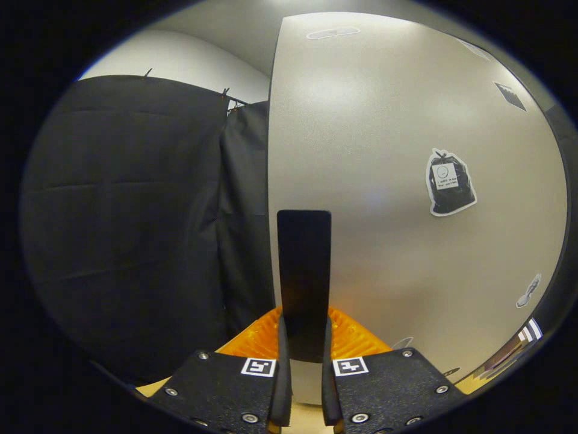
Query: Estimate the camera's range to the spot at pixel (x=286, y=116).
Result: 17.7cm
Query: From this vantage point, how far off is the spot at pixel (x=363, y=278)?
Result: 15.8cm
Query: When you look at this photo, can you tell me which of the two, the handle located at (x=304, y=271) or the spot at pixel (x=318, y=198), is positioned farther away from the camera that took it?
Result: the spot at pixel (x=318, y=198)
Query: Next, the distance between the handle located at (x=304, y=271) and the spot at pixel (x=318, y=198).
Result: 7.7cm
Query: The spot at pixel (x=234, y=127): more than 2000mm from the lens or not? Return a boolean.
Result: false
